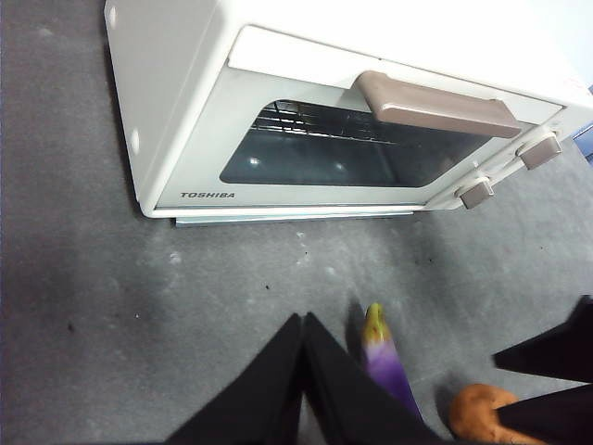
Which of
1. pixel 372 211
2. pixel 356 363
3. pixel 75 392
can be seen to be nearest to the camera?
pixel 356 363

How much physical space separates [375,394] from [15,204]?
0.30 m

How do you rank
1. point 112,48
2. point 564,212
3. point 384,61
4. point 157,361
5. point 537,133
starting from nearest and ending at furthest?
point 384,61 < point 157,361 < point 112,48 < point 537,133 < point 564,212

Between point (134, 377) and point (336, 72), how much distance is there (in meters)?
0.22

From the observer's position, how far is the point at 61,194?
0.30 m

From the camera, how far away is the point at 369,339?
0.35 meters

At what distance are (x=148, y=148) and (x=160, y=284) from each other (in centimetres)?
10.0

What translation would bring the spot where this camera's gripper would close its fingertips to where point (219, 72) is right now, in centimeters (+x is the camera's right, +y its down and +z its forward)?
(-4.0, -9.9, 7.2)

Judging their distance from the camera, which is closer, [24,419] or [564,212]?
[24,419]

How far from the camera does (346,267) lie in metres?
0.41

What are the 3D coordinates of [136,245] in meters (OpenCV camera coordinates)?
(-0.124, 0.016, 0.314)

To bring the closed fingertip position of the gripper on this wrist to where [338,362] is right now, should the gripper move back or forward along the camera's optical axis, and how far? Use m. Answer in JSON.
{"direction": "back", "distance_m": 0.035}

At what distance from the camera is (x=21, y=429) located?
231 mm

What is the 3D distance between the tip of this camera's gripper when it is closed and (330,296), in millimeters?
263

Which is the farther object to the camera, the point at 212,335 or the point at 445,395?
the point at 445,395

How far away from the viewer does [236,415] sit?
0.07 m

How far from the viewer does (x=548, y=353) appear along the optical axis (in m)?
0.26

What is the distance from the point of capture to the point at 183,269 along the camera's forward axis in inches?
12.77

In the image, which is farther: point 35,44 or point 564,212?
point 564,212

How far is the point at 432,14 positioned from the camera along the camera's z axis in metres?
0.26

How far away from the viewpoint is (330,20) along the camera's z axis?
0.642 ft

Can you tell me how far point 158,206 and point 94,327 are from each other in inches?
3.52

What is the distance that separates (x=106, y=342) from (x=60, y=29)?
0.932 ft

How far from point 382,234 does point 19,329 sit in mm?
332

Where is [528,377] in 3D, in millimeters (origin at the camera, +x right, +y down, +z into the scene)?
(248, 170, 466)

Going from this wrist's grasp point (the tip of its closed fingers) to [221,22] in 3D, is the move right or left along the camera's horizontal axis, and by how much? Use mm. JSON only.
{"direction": "left", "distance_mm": 35}

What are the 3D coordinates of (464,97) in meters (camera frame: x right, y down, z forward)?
(0.101, -0.079, 0.265)
